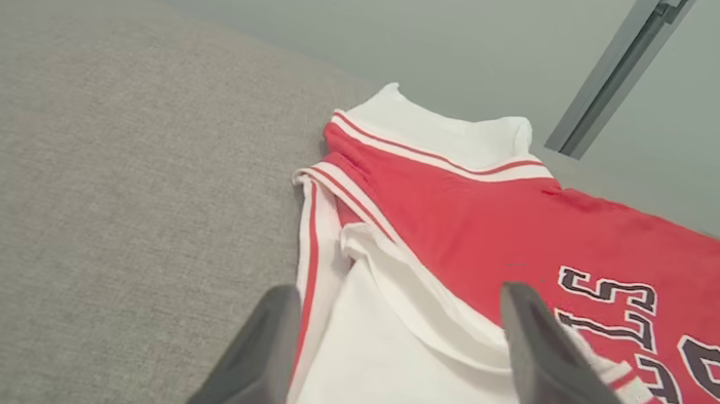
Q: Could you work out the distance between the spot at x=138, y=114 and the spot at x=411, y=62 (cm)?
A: 48.2 cm.
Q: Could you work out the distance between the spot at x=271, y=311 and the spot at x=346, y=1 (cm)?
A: 62.4 cm.
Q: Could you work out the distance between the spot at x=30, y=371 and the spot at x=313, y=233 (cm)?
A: 11.5 cm.
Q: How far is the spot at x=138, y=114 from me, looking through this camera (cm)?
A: 27.0 cm.
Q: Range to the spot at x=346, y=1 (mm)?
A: 658 mm.
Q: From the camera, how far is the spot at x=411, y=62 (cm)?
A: 69.4 cm.
